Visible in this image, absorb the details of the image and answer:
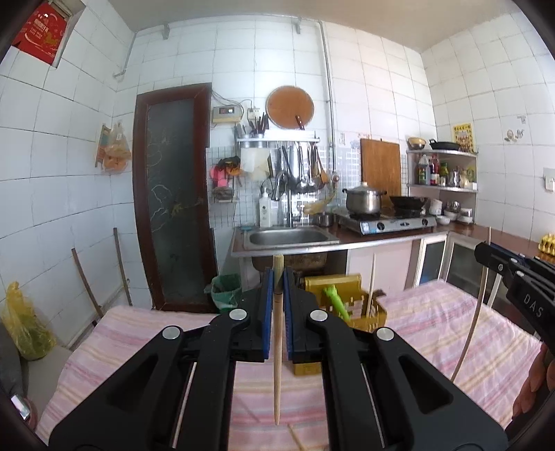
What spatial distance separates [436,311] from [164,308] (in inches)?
76.43

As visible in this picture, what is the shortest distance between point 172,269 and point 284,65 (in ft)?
6.24

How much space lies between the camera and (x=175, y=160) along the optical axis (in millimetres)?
1438

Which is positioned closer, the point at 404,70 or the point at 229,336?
the point at 229,336

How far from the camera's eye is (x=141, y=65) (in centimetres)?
119.6

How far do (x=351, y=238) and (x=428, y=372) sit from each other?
3.902ft

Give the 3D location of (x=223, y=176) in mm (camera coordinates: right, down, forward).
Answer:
(-383, -316, 1457)

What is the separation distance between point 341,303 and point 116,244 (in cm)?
181.2

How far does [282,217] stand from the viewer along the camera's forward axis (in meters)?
1.55

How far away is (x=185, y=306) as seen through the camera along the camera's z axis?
5.367 feet

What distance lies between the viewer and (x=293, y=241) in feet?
3.92

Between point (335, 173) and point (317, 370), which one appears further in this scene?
point (335, 173)

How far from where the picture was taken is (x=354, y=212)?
4.272ft

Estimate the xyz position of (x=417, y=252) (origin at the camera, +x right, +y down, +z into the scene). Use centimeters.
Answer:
(94.5, 21.3, 122.0)

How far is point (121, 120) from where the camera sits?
4.174 feet

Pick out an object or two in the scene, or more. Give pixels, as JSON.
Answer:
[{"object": "yellow holder", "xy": [373, 314]}]

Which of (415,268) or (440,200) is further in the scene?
(440,200)

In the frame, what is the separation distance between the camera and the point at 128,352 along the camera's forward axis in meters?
0.30
